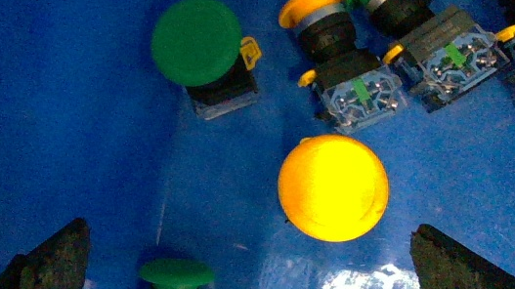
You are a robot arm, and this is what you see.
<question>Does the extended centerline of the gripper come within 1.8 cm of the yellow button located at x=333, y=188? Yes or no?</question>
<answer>No.</answer>
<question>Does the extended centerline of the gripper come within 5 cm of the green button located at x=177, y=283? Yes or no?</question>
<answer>No.</answer>
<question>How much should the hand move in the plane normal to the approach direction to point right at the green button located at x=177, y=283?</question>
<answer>1.0 in left; 3.0 in down.</answer>
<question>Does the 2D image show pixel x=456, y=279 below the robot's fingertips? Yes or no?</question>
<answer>Yes.</answer>
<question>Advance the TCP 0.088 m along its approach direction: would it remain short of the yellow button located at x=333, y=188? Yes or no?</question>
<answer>No.</answer>
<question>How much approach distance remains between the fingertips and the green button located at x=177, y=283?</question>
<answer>Approx. 1.9 in.</answer>
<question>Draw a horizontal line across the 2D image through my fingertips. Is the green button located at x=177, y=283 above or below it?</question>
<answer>Below.</answer>
